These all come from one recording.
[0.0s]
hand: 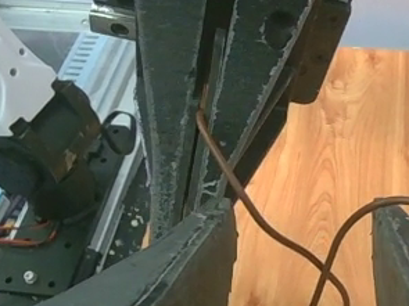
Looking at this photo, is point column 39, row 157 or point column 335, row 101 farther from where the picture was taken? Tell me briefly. Point column 335, row 101 is the farther one.
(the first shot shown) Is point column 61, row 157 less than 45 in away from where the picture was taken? Yes
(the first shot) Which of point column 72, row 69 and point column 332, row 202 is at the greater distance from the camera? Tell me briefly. Point column 72, row 69 is the farther one.
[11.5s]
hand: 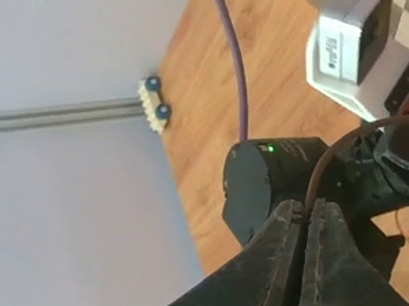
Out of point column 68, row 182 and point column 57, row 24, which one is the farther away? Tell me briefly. Point column 68, row 182 is the farther one.
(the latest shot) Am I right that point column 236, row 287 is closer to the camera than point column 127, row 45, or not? Yes
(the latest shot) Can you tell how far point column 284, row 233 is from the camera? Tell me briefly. Its depth is about 4.5 in.
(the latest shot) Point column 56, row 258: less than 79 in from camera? Yes
